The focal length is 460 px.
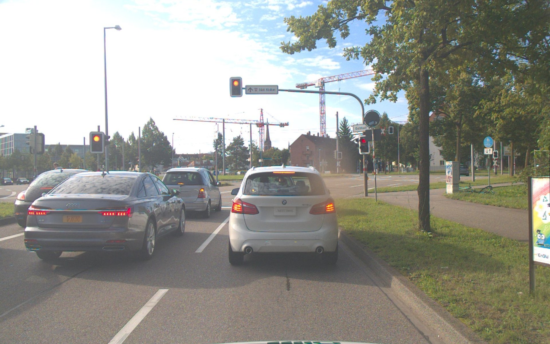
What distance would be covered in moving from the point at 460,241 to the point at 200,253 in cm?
474

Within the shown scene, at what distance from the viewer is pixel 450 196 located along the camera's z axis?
20.3 metres

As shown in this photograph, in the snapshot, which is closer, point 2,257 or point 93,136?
point 2,257

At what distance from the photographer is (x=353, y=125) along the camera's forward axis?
993 inches

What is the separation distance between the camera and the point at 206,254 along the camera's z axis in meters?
8.45

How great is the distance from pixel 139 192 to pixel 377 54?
15.7ft

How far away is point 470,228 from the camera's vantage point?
9924 mm

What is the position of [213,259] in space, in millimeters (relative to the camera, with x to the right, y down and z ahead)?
(-1106, 1446, 7786)

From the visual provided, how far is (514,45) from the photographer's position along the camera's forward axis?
8.43 metres

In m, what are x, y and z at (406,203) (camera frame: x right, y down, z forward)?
(4.91, 1.26, 17.88)

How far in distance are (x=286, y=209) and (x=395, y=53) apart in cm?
438

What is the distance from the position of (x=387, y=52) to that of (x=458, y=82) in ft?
12.0

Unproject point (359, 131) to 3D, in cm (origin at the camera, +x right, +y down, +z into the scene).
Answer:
(434, -195, 2499)

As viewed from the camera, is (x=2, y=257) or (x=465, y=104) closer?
(x=2, y=257)

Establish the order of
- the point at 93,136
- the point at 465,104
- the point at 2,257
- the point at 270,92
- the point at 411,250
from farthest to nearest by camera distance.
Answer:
the point at 465,104 > the point at 270,92 > the point at 93,136 > the point at 2,257 > the point at 411,250

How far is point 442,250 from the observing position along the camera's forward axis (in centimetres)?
755

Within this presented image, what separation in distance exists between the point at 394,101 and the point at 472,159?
1171 inches

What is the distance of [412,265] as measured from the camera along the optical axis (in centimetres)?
658

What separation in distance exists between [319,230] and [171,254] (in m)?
3.04

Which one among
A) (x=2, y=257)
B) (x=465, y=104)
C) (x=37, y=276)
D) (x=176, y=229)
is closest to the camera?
(x=37, y=276)

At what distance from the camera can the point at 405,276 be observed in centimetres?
608

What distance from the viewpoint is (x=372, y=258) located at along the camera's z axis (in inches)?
295

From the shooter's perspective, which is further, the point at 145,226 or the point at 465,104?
the point at 465,104
